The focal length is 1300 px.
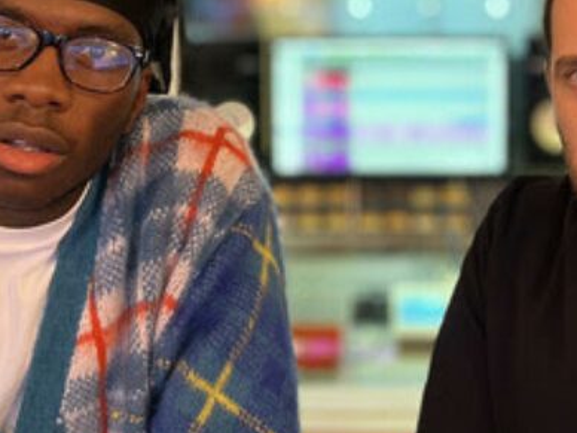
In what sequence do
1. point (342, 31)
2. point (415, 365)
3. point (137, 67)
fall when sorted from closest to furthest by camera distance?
point (137, 67), point (415, 365), point (342, 31)

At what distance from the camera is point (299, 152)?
2.47 m

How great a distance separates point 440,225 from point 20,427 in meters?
1.43

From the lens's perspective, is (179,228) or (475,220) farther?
(475,220)

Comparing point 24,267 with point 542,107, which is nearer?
point 24,267

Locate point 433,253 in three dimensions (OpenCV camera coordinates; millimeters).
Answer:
(275, 71, 2454)

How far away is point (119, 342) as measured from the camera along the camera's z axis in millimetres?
1150

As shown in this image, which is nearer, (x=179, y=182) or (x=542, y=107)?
(x=179, y=182)

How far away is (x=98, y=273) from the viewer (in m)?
1.15

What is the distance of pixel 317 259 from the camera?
97.6 inches

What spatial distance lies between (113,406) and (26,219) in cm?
19

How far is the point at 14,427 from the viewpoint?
1.14 meters

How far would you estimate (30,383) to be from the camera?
3.72 feet

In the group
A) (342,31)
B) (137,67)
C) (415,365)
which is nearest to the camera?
(137,67)

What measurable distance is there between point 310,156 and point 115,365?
1.36m

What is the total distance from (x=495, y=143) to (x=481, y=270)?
127 cm

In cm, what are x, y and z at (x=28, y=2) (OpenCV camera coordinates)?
(-22, -18, 110)

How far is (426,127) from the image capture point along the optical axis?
2.46m

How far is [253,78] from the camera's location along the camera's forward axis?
2.51m

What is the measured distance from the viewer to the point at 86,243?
1.17 metres

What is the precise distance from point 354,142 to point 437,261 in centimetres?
28

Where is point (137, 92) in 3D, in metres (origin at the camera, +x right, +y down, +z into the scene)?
(-0.13, -0.11, 1.16)

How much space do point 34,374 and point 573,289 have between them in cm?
48
